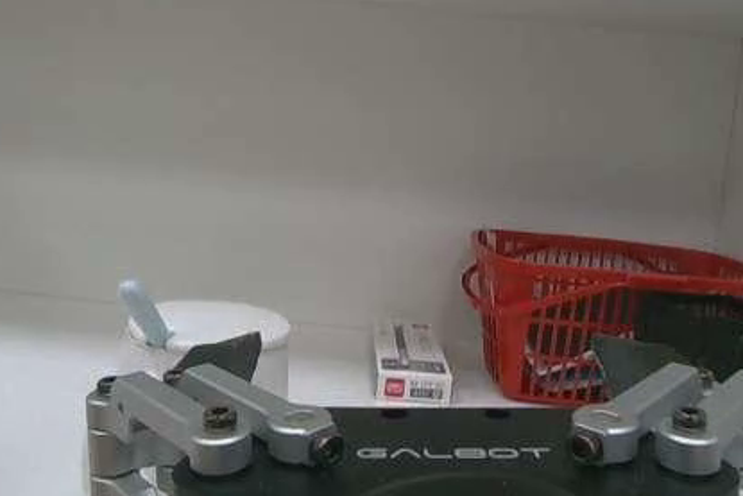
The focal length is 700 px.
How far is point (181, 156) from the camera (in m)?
0.70
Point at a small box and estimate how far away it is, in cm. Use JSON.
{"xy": [412, 373], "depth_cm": 53.1}
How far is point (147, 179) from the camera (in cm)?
70.6
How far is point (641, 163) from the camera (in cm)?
69.8
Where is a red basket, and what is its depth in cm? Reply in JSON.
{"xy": [548, 292], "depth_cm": 52.7}
